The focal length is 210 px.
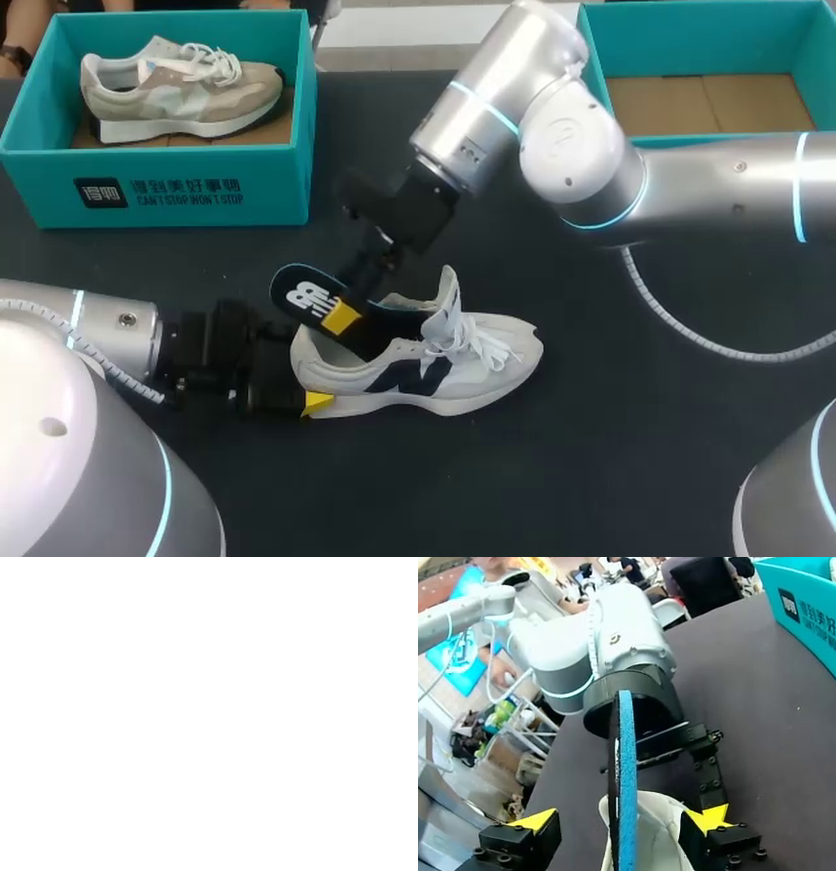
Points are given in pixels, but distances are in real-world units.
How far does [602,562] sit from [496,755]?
5825 mm

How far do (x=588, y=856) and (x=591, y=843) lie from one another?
1.9 cm

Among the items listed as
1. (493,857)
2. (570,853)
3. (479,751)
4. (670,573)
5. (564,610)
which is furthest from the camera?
(479,751)

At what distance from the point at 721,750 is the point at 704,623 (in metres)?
0.43

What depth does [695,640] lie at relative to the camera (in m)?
0.48

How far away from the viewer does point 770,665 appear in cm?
27.2

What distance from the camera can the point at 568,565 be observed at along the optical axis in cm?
472.8

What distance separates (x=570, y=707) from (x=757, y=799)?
31.9 cm

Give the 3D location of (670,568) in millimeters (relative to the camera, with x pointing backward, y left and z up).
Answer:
(-1193, -320, 1069)

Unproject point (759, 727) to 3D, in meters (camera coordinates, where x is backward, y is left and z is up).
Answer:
(-0.220, -0.167, -0.012)

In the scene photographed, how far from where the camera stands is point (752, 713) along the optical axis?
0.24 m

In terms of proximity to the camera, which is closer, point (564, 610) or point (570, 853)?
point (570, 853)

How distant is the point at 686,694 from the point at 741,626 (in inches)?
9.68

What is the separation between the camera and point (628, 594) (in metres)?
0.28

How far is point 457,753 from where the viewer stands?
5.445 ft

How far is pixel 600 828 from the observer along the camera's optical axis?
25.5cm

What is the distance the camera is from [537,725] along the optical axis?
213.1cm

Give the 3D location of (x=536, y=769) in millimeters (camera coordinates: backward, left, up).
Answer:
(-1750, 855, -504)

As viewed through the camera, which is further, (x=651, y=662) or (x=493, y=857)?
(x=651, y=662)

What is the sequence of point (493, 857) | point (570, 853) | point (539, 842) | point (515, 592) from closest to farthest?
1. point (493, 857)
2. point (539, 842)
3. point (570, 853)
4. point (515, 592)

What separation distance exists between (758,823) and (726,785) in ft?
0.20

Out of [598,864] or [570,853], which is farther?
[570,853]

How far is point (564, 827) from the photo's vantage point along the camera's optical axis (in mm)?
297
